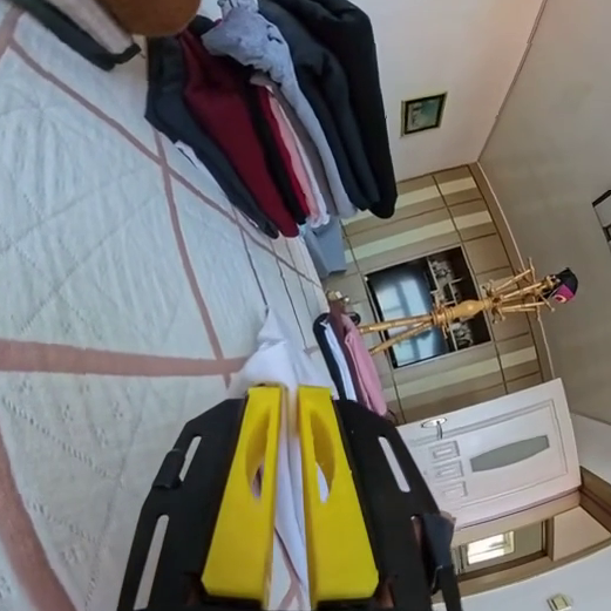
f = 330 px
Determine whether point (503,464) is positioned farther from the camera than point (13,516).
[A] Yes [B] No
-> A
Let me know the depth of point (161,253).
[A] 314 millimeters [B] 218 millimeters
-> B
Which is closest to the camera between point (137,421) and point (542,240)?
[A] point (542,240) [B] point (137,421)
-> B
Which has the larger depth value, point (56,319) or point (266,271)?
[A] point (56,319) [B] point (266,271)
-> B
